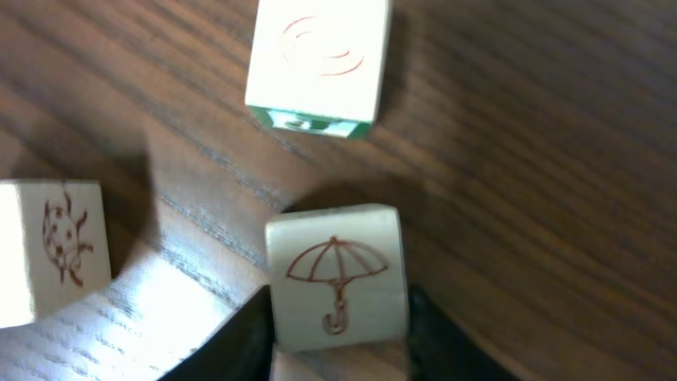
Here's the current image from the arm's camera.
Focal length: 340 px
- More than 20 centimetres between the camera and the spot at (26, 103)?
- no
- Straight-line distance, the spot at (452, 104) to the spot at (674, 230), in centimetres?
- around 8.7 centimetres
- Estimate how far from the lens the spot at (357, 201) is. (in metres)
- around 0.108 metres
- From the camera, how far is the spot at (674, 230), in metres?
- around 0.115 metres
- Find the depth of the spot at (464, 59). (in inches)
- around 4.3 inches
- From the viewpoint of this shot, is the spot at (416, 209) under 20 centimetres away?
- yes
